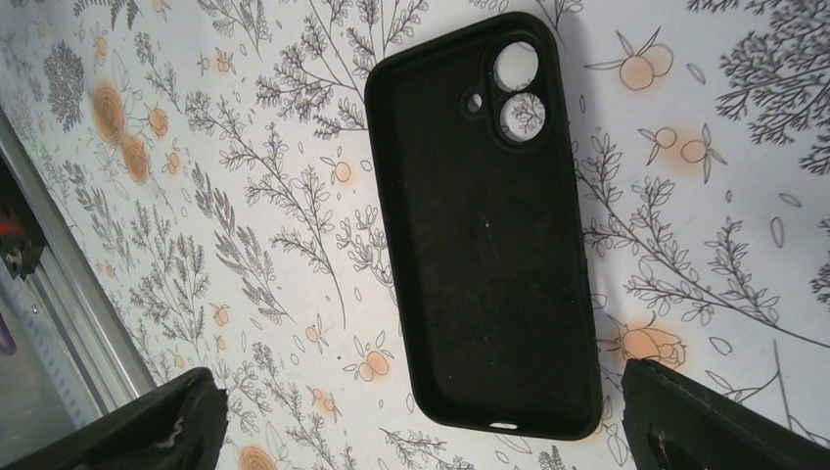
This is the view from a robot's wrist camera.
In the gripper's own frame, the case located at 480,206's up/down displacement from the approach line is 0.013 metres up.
The lateral move that lines the hand up with the case located at 480,206 is 0.020 metres right.
